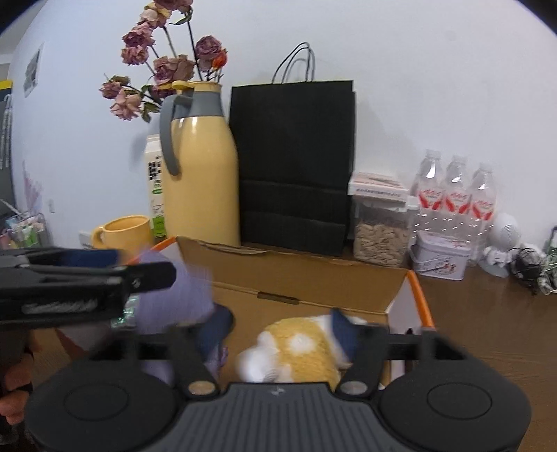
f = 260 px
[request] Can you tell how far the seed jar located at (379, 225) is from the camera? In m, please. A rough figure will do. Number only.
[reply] 0.42
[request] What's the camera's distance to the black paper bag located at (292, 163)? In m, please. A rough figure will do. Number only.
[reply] 0.46
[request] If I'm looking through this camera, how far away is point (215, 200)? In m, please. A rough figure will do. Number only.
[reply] 0.40
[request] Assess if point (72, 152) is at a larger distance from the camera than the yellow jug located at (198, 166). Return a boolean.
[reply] True
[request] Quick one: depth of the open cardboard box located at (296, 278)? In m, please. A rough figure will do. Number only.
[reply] 0.33
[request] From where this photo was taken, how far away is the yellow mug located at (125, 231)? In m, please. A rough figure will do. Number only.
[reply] 0.38
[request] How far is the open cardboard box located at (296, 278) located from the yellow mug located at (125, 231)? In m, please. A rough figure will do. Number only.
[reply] 0.29
